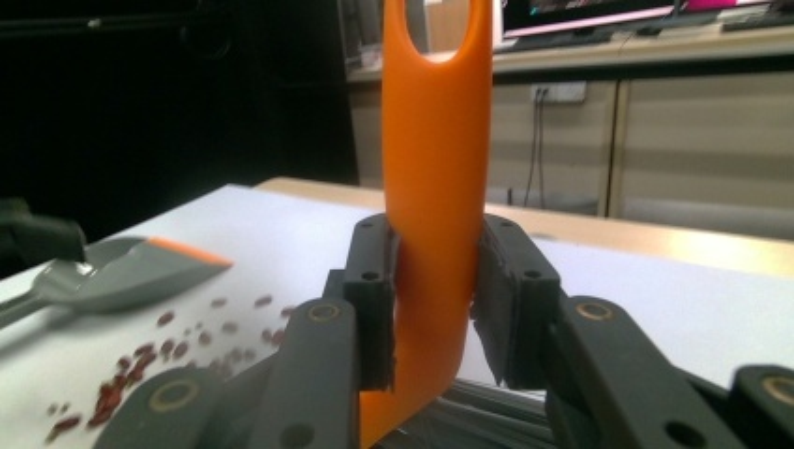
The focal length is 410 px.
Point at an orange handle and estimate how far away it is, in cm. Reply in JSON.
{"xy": [437, 94], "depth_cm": 7.9}
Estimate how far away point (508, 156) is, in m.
1.527
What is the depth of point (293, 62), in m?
1.470
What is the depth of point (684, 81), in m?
1.160
